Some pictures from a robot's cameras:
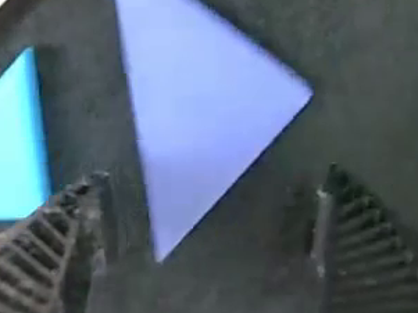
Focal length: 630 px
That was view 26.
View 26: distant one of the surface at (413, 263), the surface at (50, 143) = surface at (50, 143)
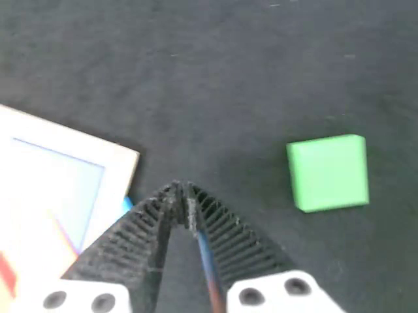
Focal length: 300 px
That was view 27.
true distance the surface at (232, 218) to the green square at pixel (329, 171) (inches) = 3
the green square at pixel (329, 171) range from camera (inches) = 6
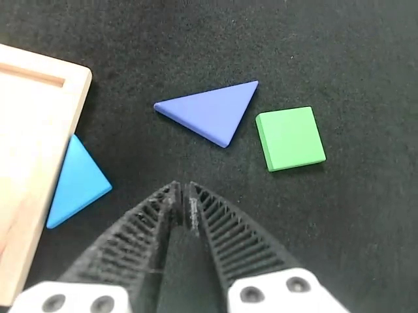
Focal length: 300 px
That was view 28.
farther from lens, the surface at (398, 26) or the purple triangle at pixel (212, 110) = surface at (398, 26)
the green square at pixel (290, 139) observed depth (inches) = 7
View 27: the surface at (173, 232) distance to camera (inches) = 6
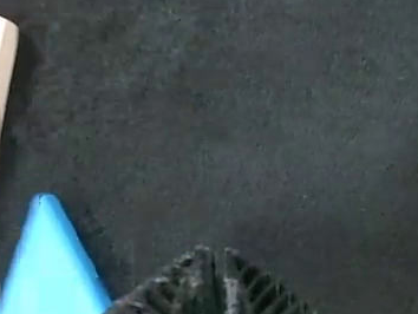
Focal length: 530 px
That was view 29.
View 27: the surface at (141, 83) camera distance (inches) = 6
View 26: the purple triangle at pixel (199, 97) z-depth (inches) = 5
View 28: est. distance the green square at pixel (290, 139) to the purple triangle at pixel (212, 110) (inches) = 2
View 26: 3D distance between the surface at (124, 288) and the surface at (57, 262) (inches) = 2
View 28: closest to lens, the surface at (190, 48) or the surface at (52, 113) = surface at (52, 113)
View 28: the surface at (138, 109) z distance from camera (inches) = 7
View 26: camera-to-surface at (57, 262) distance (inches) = 4
